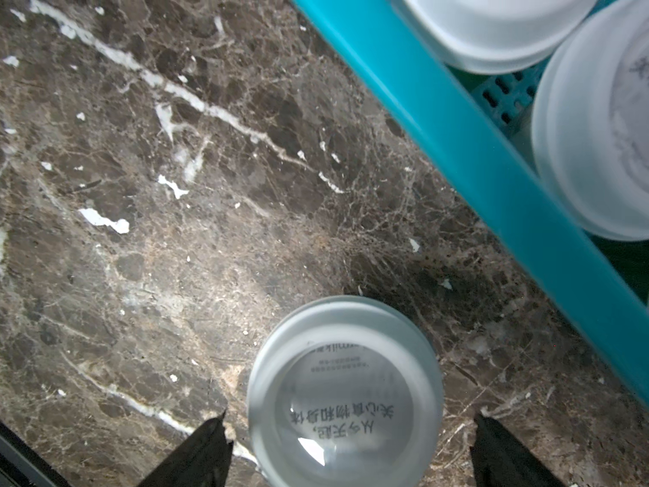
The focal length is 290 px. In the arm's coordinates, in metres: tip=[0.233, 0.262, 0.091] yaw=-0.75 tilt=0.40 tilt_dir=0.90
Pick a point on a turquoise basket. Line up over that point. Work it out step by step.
Turquoise basket: at (449, 124)
Where the gripper would land: (348, 417)
Error right in the image ≈ 0.022 m
Error up in the image ≈ 0.081 m
Image right, in the arm's axes = (cos(yaw), sin(yaw)) = (cos(-0.75), sin(-0.75)) = (0.732, -0.682)
Image up, in the arm's axes = (-sin(yaw), cos(yaw)) = (0.682, 0.732)
Move = error right × image right + error up × image up = 0.022 × (0.732, -0.682) + 0.081 × (0.682, 0.732) = (0.071, 0.044) m
Target = tip + move = (0.233, 0.262) + (0.071, 0.044) = (0.304, 0.306) m
Distance to move = √(0.071² + 0.044²) = 0.084 m
Lined up already (within 0.02 m)? 0.084 ≥ 0.02, so no
